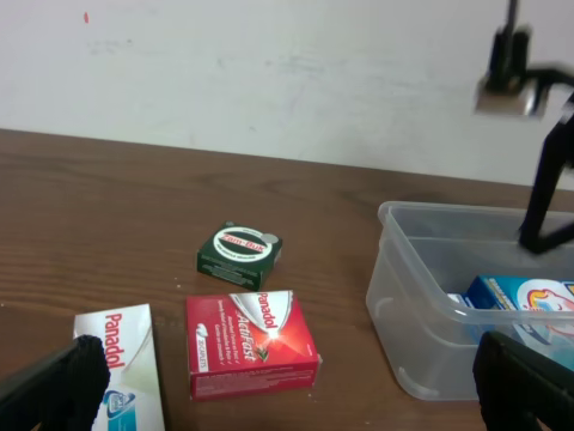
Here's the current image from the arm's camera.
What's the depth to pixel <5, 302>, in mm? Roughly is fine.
301 mm.

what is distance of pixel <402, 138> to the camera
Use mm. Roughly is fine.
619 mm.

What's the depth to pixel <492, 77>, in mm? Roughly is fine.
261 mm.

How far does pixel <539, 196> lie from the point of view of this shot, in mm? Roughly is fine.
257 mm.

